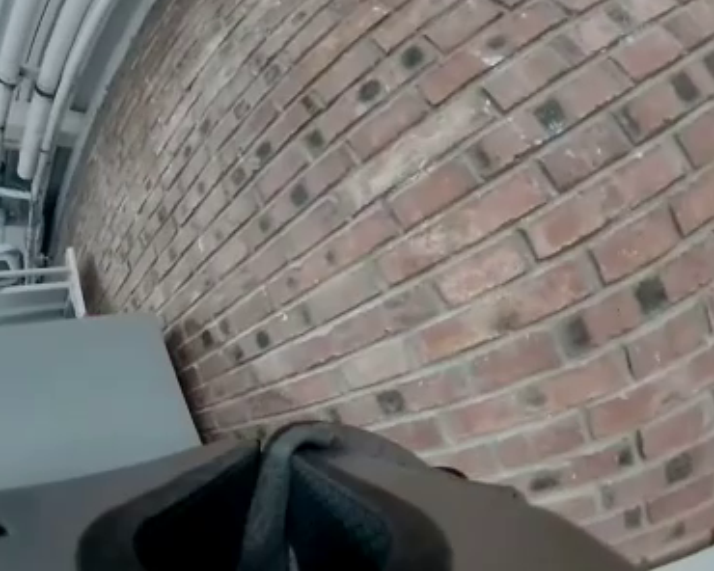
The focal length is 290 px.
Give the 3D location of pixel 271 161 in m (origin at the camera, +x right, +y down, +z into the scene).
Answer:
(-0.143, -0.225, 0.483)

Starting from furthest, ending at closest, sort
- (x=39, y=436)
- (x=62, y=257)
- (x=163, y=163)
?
(x=62, y=257)
(x=163, y=163)
(x=39, y=436)

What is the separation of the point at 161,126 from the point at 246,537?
899 mm

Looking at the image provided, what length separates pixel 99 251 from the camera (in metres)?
0.836

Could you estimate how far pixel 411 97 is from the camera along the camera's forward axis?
15.15 inches

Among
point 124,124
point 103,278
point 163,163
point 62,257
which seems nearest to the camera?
point 163,163

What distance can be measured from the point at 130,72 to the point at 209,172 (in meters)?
0.715

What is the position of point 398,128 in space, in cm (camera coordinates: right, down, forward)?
(6.6, -21.8, 39.6)

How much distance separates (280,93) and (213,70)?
244 millimetres

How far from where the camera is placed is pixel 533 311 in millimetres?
349

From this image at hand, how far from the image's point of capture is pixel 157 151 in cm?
63.0

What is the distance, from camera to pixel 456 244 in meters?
0.381

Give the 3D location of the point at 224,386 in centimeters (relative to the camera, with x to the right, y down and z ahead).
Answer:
(-28.1, 22.5, 56.8)

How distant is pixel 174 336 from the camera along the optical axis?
0.638 meters

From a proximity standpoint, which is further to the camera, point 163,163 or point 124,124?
point 124,124

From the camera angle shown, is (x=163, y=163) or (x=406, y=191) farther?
(x=163, y=163)

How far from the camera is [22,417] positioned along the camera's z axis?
233 mm

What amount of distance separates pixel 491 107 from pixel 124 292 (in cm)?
104.4

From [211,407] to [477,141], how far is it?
72.3 centimetres

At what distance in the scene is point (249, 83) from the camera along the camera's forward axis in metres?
0.492

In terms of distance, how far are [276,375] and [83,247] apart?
3.890 feet

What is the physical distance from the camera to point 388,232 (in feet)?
1.359

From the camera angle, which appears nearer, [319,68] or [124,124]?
[319,68]
